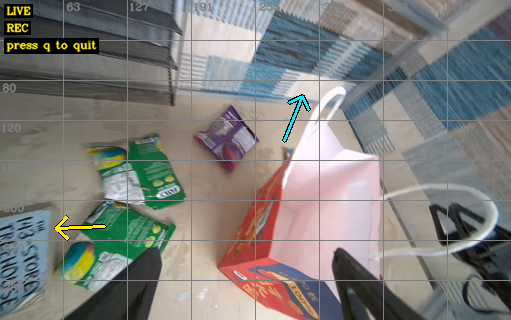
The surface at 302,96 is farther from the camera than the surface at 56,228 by 0.46 metres.
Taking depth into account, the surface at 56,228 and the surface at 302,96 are 0.80 metres apart.
